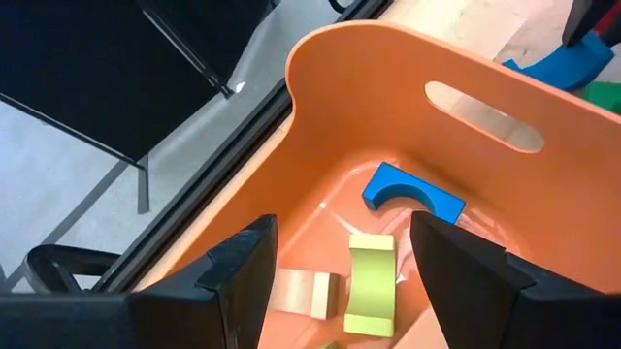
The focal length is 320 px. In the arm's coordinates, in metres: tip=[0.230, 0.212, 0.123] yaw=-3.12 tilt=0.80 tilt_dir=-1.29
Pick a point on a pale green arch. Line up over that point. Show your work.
Pale green arch: at (373, 286)
Where the gripper would land: (371, 271)
Offset right in the image ≈ 0.000 m
Offset up in the image ≈ -0.009 m
Image right, in the arm's axes = (cos(yaw), sin(yaw)) = (cos(-3.12), sin(-3.12)) = (-1.000, -0.022)
Image up, in the arm's axes = (-sin(yaw), cos(yaw)) = (0.022, -1.000)
Move = offset right × image right + offset up × image up = 0.000 × (-1.000, -0.022) + (-0.009) × (0.022, -1.000) = (0.000, 0.009) m
Goal = tip + move = (0.230, 0.212) + (0.000, 0.009) = (0.230, 0.221) m
Distance to move = √(0.000² + 0.009²) = 0.009 m
Lined up to begin with (within 0.02 m)? 0.009 < 0.02, so yes
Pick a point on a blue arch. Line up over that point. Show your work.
Blue arch: at (412, 194)
Where the gripper would land: (371, 271)
Offset right in the image ≈ 0.031 m
Offset up in the image ≈ 0.051 m
Image right, in the arm's axes = (cos(yaw), sin(yaw)) = (cos(-3.12), sin(-3.12)) = (-1.000, -0.022)
Image up, in the arm's axes = (-sin(yaw), cos(yaw)) = (0.022, -1.000)
Move = offset right × image right + offset up × image up = 0.031 × (-1.000, -0.022) + 0.051 × (0.022, -1.000) = (-0.030, -0.052) m
Goal = tip + move = (0.230, 0.212) + (-0.030, -0.052) = (0.200, 0.160) m
Distance to move = √((-0.030)² + (-0.052)²) = 0.060 m
Lined up to begin with (within 0.02 m)? 0.060 ≥ 0.02, so no
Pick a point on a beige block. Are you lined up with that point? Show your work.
Beige block: at (305, 291)
Where the gripper would land: (371, 271)
Offset right in the image ≈ -0.045 m
Offset up in the image ≈ -0.011 m
Image right, in the arm's axes = (cos(yaw), sin(yaw)) = (cos(-3.12), sin(-3.12)) = (-1.000, -0.022)
Image up, in the arm's axes = (-sin(yaw), cos(yaw)) = (0.022, -1.000)
Move = offset right × image right + offset up × image up = -0.045 × (-1.000, -0.022) + (-0.011) × (0.022, -1.000) = (0.045, 0.012) m
Goal = tip + move = (0.230, 0.212) + (0.045, 0.012) = (0.275, 0.224) m
Distance to move = √(0.045² + 0.012²) = 0.047 m
Lined up (within 0.02 m)? 0.047 ≥ 0.02, so no
